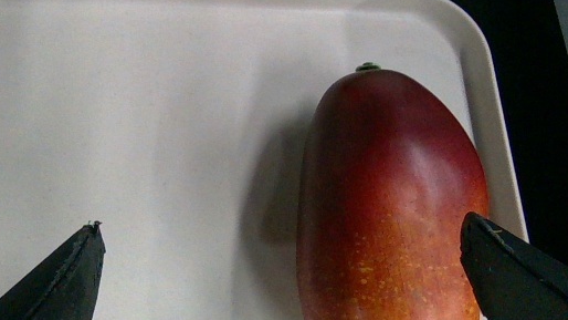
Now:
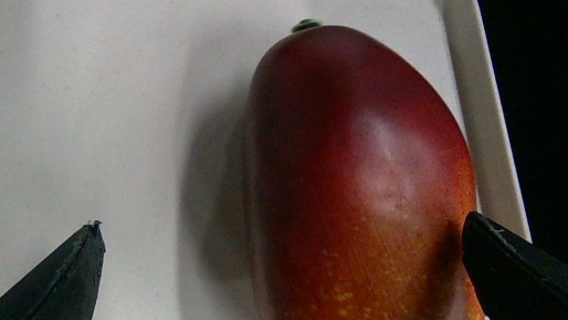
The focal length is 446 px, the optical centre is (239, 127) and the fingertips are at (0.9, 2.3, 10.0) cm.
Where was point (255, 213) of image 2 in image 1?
[307, 203]
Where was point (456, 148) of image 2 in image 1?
[475, 173]
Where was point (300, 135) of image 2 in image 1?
[350, 150]
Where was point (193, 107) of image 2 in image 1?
[257, 123]
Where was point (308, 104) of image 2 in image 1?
[358, 128]
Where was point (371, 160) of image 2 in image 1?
[402, 173]
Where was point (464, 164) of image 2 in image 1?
[480, 185]
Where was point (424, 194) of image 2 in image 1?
[441, 204]
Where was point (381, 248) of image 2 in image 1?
[400, 239]
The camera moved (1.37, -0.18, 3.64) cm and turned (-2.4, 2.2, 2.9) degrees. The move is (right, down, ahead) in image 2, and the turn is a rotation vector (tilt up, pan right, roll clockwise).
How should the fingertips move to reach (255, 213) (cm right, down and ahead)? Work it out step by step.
Same point in image 1: (307, 203)
Lens distortion: small
Corrected for the turn = (307, 203) rotated by (2.4, -2.2, -2.9) degrees = (292, 181)
Parallax in x = 292 - 255 = 37 px
Pixels from centre = 292 - 239 = 53 px
Depth = (focal length * move right - pixels from centre * move ahead) / parallax = (446 * 1.37 - 53 * 3.64) / 37 = (611.02 - 192.92) / 37 = 418.1 / 37 = 11.3 cm
Right of the camera = (x - centre x) * depth / focal length = (255 - 239) * 11.3 / 446 = 0.4 cm
Down from the camera = (y - centre y) * depth / focal length = (213 - 127) * 11.3 / 446 = 2.2 cm
From the fingertips = (right, down, depth) - fingertips = (0.4, 2.2, 11.3) - (0.9, 2.3, 10.0) = (-0.5, -0.1, 1.3) cm
Would closing now pinch that exact spot? maybe
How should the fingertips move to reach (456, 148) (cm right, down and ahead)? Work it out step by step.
Same point in image 1: (475, 173)
Lens distortion: small
Corrected for the turn = (475, 173) rotated by (2.4, -2.2, -2.9) degrees = (454, 142)
Parallax in y = 142 - 148 = -6 px, too small to triangulate
Estimated depth ~ 10.7 cm
Right of the camera = (x - centre x) * depth / focal length = (456 - 239) * 10.7 / 446 = 5.2 cm
Down from the camera = (y - centre y) * depth / focal length = (148 - 127) * 10.7 / 446 = 0.5 cm
From the fingertips = (right, down, depth) - fingertips = (5.2, 0.5, 10.7) - (0.9, 2.3, 10.0) = (4.3, -1.8, 0.7) cm
Would closing now pinch that exact spot? maybe
